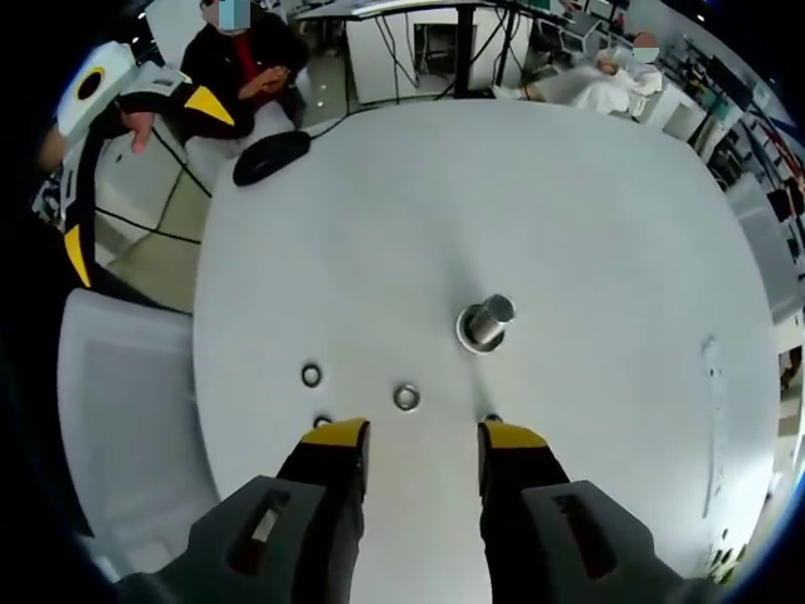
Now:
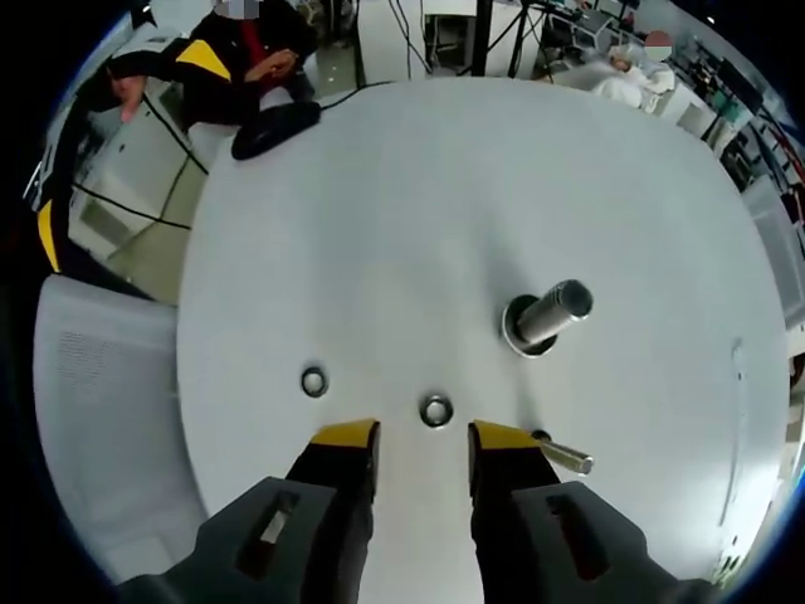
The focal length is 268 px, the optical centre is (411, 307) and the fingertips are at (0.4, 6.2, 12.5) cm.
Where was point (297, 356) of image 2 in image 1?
[295, 356]
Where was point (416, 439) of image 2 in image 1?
[393, 421]
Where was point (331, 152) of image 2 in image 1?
[321, 180]
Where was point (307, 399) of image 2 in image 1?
[306, 389]
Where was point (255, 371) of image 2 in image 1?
[263, 369]
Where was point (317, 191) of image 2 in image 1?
[309, 218]
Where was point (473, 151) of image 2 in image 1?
[445, 177]
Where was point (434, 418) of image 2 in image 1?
[404, 403]
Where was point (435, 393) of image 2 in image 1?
[407, 382]
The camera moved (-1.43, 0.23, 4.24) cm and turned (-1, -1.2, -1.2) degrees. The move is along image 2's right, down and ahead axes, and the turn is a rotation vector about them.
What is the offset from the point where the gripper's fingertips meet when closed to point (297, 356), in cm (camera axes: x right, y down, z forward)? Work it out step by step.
In image 1: (295, 356)
Lens distortion: small
Corrected for the turn = (295, 356) rotated by (1, 1.2, 1.2) degrees = (301, 348)
Disparity in y = 348 - 356 = -8 px, too small to triangulate
Depth ≈ 15.6 cm
Right of the camera ≈ -7.2 cm
Down from the camera ≈ 3.1 cm
Offset = (right, down, depth) - fingertips = (-7.2, 3.1, 15.6) - (0.4, 6.2, 12.5) = (-7.6, -3.1, 3.1) cm
Is that point where the fingertips would close? no
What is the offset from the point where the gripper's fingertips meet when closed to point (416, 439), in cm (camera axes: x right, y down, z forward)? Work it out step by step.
In image 1: (393, 421)
Lens distortion: too large to triangulate
Depth ≈ 13.9 cm
Right of the camera ≈ 0.3 cm
Down from the camera ≈ 7.5 cm
Offset = (right, down, depth) - fingertips = (0.3, 7.5, 13.9) - (0.4, 6.2, 12.5) = (-0.1, 1.3, 1.4) cm
Is that point where the fingertips would close? maybe
